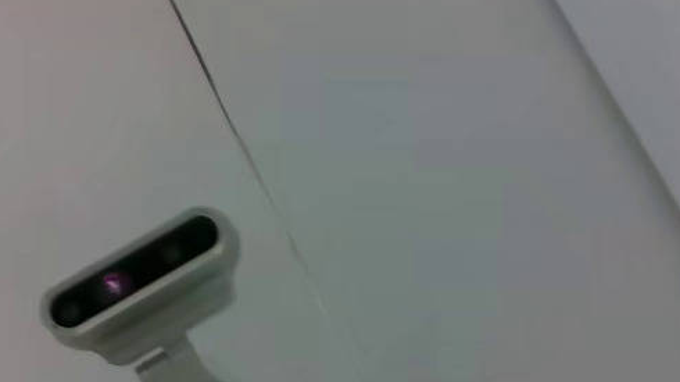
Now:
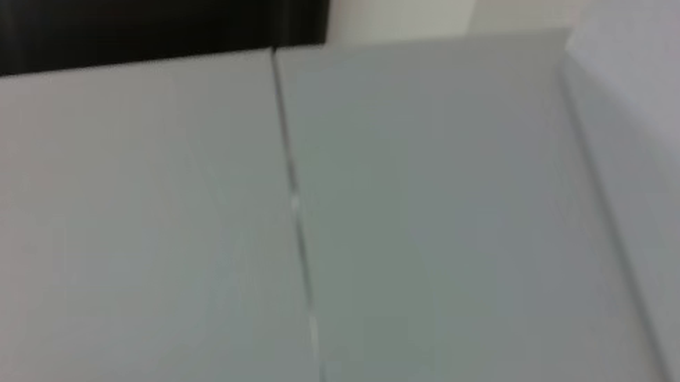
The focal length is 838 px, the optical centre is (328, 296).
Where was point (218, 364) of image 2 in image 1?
[141, 173]
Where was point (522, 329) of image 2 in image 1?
[428, 47]
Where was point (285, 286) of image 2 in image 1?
[180, 74]
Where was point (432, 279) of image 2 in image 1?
[326, 21]
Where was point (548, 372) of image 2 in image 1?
[463, 83]
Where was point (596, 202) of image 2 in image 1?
out of view
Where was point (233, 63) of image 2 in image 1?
out of view
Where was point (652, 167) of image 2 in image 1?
out of view
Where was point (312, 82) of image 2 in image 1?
out of view
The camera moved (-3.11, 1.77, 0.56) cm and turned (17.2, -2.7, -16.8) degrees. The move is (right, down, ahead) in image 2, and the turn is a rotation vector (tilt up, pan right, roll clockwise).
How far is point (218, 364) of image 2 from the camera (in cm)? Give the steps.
Same point in image 1: (141, 173)
Lens distortion: small
Corrected for the turn = (141, 173) rotated by (-17.2, 2.7, 16.8) degrees = (189, 380)
Disparity in x = 189 - 218 = -29 px
Pixels from centre = 189 - 328 = -139 px
Depth = (focal length * move right - pixels from centre * move ahead) / disparity = (838 * (-3.11) - (-139) * 0.56) / (-29) = (-2606.18 - (-77.84)) / (-29) = -2528.34 / (-29) = 87.2 cm
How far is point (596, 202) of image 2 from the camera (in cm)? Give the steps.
Same point in image 1: out of view, so can't triangulate
Depth: about 97.3 cm
